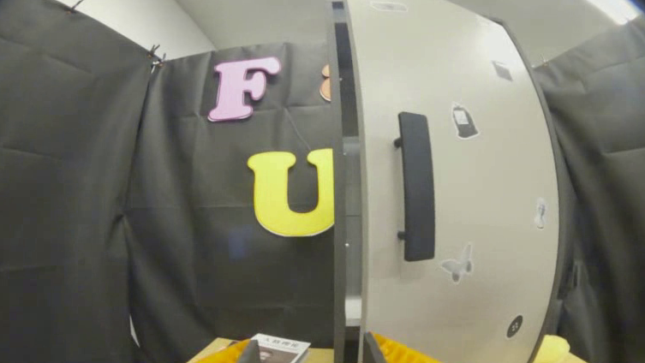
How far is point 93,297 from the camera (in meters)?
0.583

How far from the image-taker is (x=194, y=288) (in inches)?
33.31

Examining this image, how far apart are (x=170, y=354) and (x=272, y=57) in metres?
1.491

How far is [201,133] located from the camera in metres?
0.960

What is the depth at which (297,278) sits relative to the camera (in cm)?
85.3

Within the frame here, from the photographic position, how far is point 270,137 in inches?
38.08

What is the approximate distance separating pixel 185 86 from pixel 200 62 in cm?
15.2

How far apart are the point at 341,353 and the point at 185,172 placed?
869 millimetres

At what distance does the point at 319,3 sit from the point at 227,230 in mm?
2067

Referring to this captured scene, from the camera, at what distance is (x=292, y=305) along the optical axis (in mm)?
836

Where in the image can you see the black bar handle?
(417,187)

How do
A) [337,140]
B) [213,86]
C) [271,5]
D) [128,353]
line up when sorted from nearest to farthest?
[337,140] < [128,353] < [213,86] < [271,5]

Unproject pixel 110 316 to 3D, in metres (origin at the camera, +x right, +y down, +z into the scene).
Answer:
(-0.736, 0.510, 0.623)

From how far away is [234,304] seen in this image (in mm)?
840

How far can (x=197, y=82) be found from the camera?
1.000 metres

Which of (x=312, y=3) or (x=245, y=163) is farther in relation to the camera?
(x=312, y=3)

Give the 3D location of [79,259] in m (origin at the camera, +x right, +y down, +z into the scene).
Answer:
(-0.774, 0.257, 0.576)

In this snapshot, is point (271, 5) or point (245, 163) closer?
point (245, 163)
